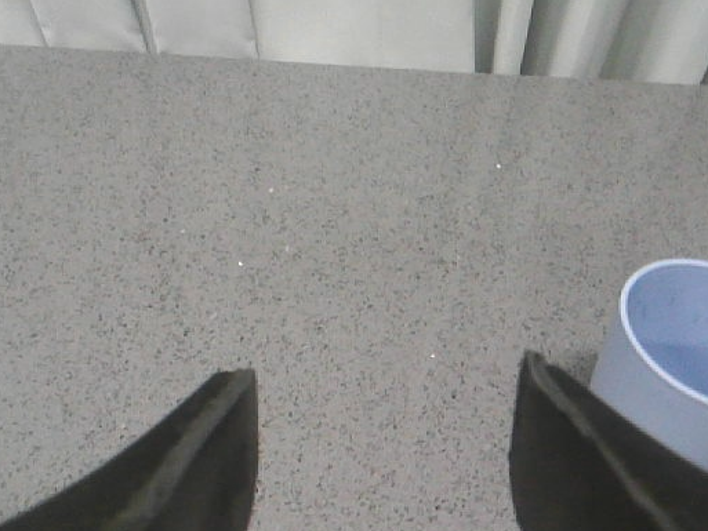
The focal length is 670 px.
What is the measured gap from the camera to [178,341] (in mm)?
386

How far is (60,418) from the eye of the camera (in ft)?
1.148

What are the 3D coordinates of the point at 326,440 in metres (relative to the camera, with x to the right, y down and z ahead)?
(-0.014, 0.089, 0.345)

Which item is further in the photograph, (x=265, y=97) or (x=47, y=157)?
(x=265, y=97)

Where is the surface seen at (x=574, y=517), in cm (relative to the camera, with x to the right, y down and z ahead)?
(2.9, 3.4, 9.0)

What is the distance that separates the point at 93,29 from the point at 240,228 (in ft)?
0.884

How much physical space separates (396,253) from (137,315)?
6.43 inches

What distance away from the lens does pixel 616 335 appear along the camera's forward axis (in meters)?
0.278

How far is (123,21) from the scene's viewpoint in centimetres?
58.5

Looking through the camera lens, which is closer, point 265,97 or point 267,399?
point 267,399

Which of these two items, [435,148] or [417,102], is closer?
[435,148]

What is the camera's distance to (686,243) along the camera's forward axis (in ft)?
1.513

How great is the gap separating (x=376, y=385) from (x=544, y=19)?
0.412 meters

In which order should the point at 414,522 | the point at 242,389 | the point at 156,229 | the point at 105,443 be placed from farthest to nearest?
the point at 156,229 → the point at 105,443 → the point at 414,522 → the point at 242,389

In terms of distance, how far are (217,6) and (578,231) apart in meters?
0.347

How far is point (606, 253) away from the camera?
1.480 feet

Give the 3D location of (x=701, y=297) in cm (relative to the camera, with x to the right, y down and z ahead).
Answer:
(15.8, 1.4, 30.4)

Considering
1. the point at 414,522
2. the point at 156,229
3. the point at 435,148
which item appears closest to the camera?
the point at 414,522

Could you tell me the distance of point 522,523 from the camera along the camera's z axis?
0.108 metres

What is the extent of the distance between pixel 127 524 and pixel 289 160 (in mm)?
449

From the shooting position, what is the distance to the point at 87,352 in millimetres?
379

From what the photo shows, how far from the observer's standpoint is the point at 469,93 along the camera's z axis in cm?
58.6

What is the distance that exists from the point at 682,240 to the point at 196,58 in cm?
42.5
